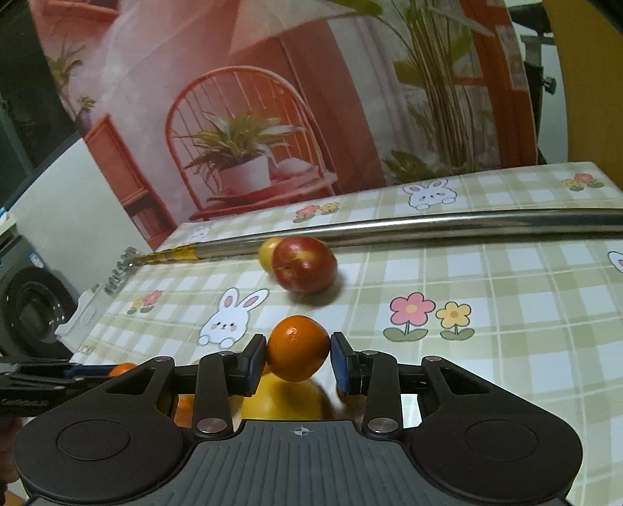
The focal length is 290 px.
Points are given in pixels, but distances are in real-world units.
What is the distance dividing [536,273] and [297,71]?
0.586m

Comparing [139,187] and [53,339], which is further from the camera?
[53,339]

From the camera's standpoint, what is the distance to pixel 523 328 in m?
0.187

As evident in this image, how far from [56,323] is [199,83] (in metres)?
1.408

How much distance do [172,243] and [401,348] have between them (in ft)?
1.985

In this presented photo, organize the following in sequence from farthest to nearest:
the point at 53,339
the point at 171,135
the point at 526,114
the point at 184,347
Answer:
1. the point at 53,339
2. the point at 171,135
3. the point at 526,114
4. the point at 184,347

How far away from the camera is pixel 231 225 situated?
588 mm

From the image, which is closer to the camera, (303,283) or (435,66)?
(303,283)

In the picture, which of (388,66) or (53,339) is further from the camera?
(53,339)

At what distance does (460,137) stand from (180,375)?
27.15 inches

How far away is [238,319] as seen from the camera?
1.142 feet

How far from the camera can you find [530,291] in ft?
0.679

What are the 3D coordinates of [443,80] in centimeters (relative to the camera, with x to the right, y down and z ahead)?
(30.1, -40.3, 46.0)

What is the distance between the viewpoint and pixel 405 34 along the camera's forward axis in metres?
0.413

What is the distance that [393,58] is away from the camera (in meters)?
0.460

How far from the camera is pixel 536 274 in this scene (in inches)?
8.45

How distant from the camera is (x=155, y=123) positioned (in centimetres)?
67.7

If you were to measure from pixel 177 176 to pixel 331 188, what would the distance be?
18.11 inches

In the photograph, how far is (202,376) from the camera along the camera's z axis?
0.079 meters

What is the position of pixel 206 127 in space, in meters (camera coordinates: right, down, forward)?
(-0.242, -0.376, 0.663)

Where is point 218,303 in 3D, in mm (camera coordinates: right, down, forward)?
(-113, 42, 393)

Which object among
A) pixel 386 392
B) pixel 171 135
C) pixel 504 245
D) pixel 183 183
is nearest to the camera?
pixel 386 392

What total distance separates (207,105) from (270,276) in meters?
0.518
